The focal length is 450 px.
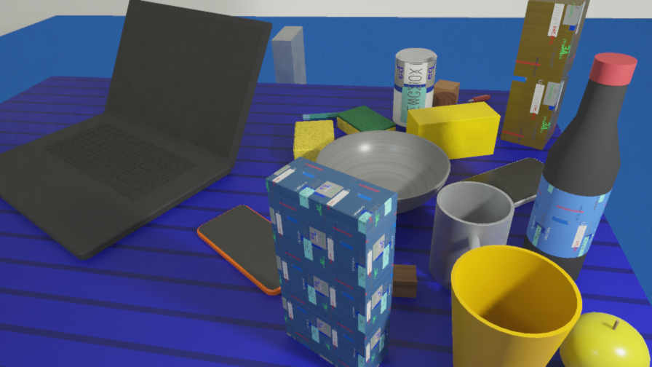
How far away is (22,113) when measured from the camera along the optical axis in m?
0.896

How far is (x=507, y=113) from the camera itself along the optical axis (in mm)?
699

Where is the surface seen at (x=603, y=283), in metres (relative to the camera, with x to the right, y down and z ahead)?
(0.290, 0.104, 0.468)

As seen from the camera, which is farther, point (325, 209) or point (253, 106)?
point (253, 106)

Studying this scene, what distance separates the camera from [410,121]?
0.676 metres

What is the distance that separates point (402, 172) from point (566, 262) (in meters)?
0.251

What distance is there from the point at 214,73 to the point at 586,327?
584 millimetres

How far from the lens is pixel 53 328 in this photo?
448 millimetres

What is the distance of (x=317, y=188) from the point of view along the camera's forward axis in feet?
1.039

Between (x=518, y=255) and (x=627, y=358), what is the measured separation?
105 millimetres

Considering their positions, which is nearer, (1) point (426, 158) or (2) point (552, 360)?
(2) point (552, 360)

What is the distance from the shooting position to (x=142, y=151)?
719 millimetres

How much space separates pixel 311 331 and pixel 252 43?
0.435m

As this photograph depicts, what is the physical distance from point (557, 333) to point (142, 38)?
2.564 feet

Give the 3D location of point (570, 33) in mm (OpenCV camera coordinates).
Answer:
(325, -200, 596)

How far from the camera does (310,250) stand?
0.338 m

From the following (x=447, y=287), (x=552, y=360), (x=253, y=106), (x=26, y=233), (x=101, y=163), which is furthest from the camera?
(x=253, y=106)

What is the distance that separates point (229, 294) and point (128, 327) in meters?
0.102

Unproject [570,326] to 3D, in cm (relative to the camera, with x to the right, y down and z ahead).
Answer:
(16.4, 9.6, 30.1)

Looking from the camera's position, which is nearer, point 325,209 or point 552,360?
point 325,209

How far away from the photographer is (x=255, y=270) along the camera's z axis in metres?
0.493

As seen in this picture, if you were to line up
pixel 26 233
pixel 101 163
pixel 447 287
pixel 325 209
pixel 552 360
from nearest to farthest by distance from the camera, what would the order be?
pixel 325 209 → pixel 552 360 → pixel 447 287 → pixel 26 233 → pixel 101 163

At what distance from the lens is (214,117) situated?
69.2 centimetres
